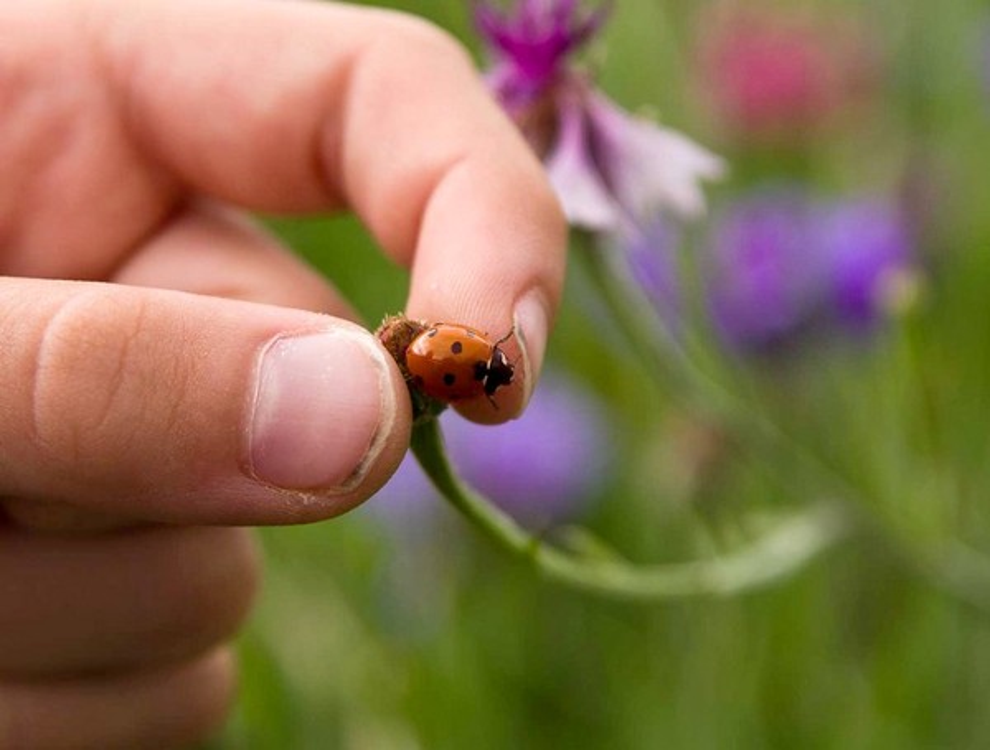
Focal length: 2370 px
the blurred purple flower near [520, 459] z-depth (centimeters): 29.0
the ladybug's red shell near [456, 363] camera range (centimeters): 16.3
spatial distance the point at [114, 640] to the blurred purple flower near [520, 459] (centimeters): 8.7
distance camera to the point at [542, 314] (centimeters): 18.2
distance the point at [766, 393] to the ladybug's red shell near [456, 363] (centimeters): 13.2
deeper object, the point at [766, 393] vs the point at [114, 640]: point at [766, 393]
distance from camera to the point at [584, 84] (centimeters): 21.7
